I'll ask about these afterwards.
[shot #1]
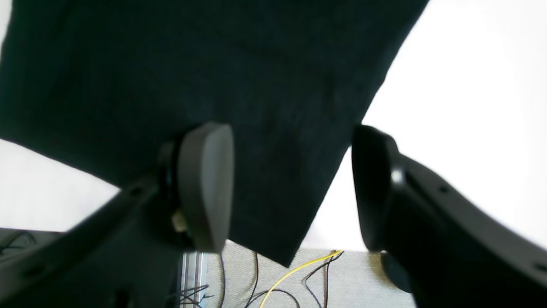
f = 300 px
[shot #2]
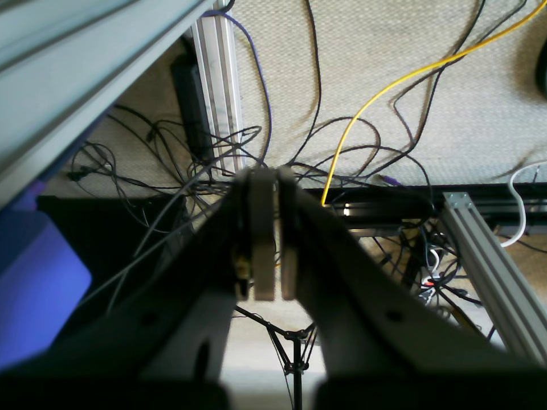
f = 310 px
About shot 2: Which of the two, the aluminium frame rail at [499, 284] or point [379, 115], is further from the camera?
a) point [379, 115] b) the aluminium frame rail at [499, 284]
a
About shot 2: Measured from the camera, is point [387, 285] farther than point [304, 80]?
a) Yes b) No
b
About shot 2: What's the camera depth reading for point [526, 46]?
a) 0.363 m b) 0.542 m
b
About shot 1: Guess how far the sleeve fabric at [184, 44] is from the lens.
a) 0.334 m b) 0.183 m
b
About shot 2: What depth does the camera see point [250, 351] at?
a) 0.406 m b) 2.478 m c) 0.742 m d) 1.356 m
d
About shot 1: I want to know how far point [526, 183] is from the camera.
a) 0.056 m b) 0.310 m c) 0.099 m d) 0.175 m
d
